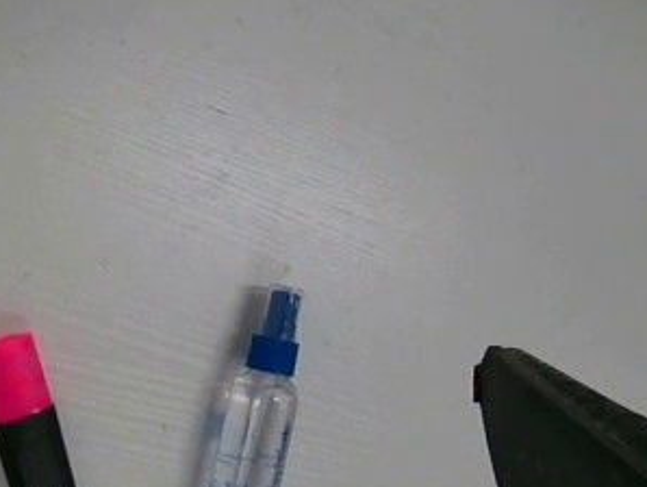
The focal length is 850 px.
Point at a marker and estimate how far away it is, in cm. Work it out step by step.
Position in the image: (18, 398)
Opposite edges: (2, 465), (65, 447)
Size in the image = sqrt((65 - 2)^2 + (465 - 447)^2) = 66 px
Real size ≈ 2.6 cm
Distance from the camera = focal length * real size / size in the image = 850 * 2.6 / 66 = 33.5 cm
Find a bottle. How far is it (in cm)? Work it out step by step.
Position in the image: (255, 409)
Opposite edges: (209, 422), (290, 438)
Size in the image = sqrt((290 - 209)^2 + (438 - 422)^2) = 83 px
Real size ≈ 3.8 cm
Distance from the camera = focal length * real size / size in the image = 850 * 3.8 / 83 = 38.9 cm
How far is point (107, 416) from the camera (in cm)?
38.0
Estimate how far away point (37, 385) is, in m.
0.356
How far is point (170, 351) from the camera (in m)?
0.390
